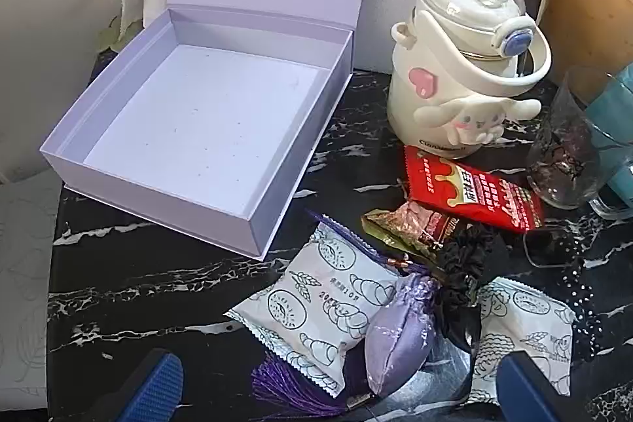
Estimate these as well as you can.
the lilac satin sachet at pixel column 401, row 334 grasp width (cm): 4.2
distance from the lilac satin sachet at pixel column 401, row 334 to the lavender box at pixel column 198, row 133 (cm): 28.4
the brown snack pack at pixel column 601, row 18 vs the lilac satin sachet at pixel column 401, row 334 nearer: lilac satin sachet
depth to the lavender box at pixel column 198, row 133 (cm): 38.5
